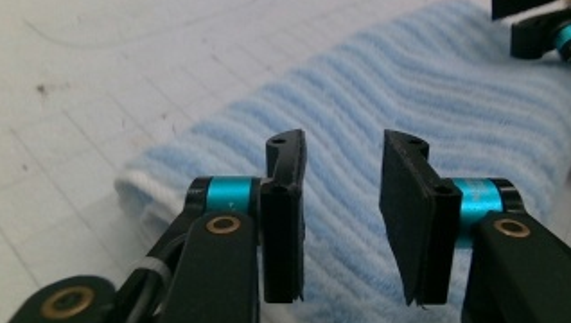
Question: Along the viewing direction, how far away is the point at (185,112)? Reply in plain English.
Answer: It's roughly 178 millimetres from the lens.

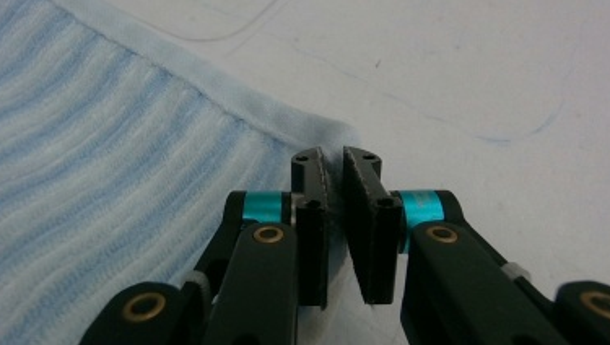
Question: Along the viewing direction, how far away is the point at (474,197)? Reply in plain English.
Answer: It's roughly 131 millimetres from the lens.

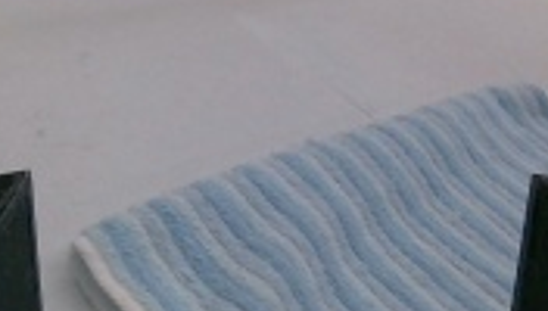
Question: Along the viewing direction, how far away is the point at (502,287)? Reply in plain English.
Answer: It's roughly 252 millimetres from the lens.

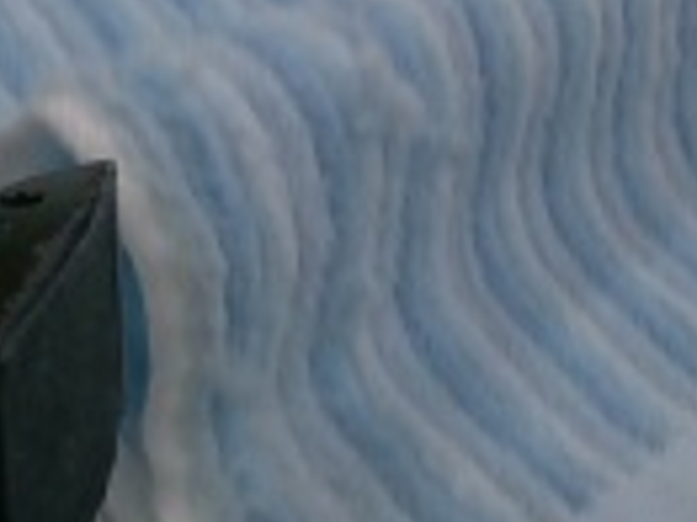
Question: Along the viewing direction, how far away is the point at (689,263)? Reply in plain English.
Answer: It's roughly 204 millimetres from the lens.

